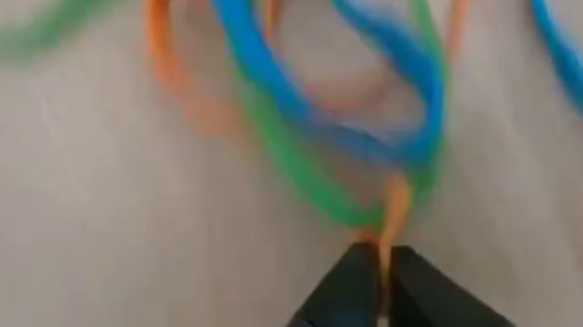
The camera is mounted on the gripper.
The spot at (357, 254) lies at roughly 10.0cm from the camera.
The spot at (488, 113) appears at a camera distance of 10.0cm.
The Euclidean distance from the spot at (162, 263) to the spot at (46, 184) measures 3.0cm.
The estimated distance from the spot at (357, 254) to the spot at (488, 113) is 3.6cm.
